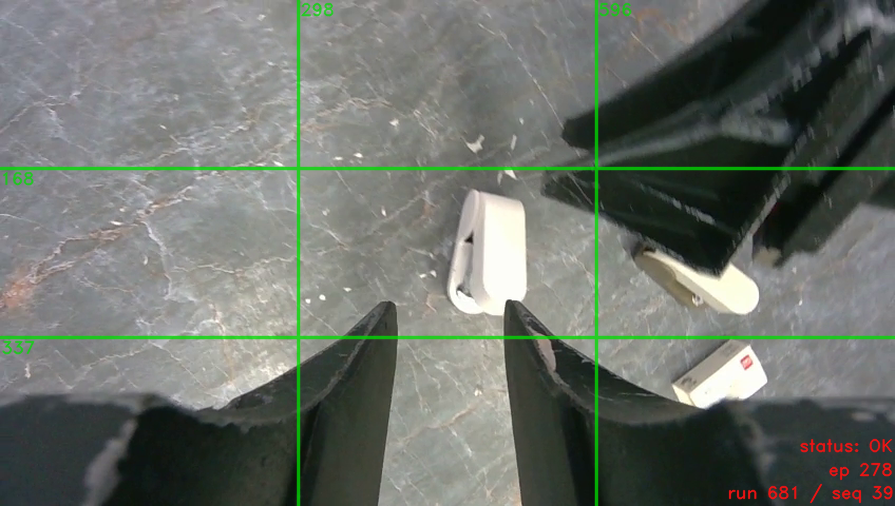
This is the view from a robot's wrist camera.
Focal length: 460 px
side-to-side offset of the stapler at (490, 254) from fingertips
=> 20 millimetres right.
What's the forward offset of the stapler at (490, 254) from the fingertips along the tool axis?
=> 60 millimetres.
